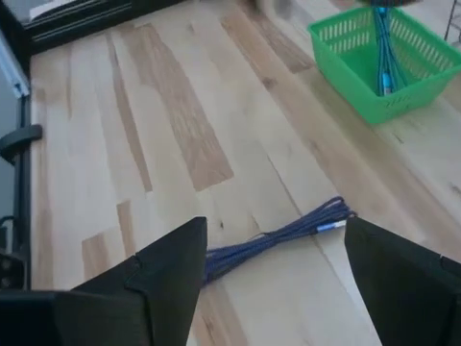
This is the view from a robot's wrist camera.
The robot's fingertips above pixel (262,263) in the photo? Yes.
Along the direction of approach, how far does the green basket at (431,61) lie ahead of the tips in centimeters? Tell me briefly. Estimated 28.0 cm.
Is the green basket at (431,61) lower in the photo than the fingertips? No.
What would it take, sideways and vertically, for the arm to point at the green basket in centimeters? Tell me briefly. Shift it 19.9 cm to the right and 5.3 cm up.
